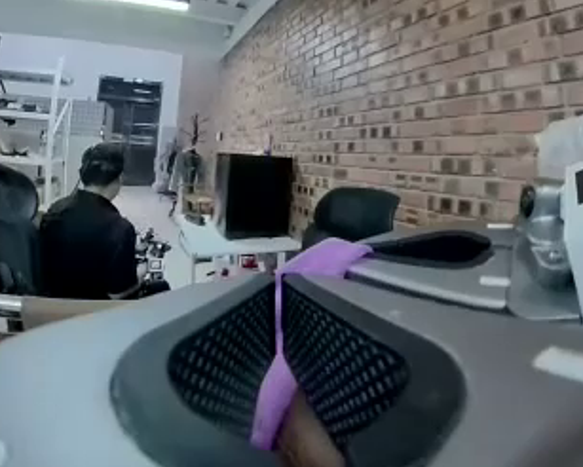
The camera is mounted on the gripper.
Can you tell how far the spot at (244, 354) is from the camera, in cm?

10.1 centimeters

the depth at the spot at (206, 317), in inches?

3.4 inches

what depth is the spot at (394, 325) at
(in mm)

83 millimeters

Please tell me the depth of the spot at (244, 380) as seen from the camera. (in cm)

10.3 centimeters

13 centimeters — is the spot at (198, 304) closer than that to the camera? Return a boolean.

true

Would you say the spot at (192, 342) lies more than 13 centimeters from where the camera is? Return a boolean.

false

